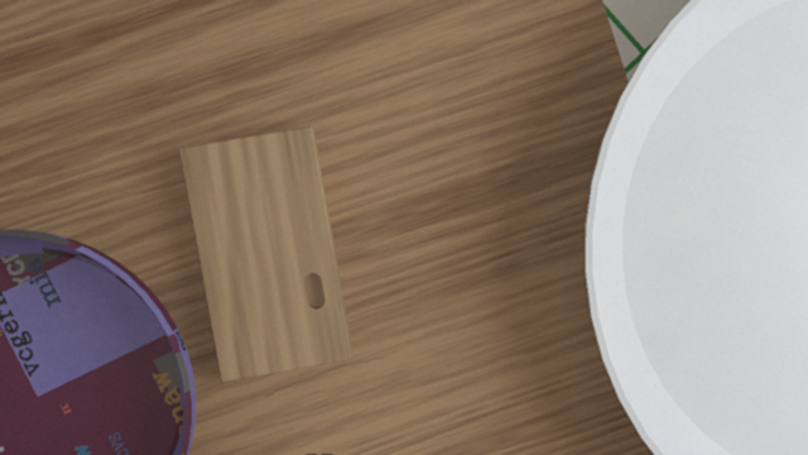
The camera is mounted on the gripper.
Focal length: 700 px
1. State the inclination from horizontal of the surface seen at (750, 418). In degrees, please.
0
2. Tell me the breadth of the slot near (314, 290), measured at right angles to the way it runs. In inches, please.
0.3
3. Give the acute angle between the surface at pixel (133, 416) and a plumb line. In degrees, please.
90
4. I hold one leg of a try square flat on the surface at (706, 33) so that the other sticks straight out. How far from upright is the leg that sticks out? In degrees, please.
37
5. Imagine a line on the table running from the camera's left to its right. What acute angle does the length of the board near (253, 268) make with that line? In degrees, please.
80
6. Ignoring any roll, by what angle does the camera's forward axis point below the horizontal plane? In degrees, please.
87
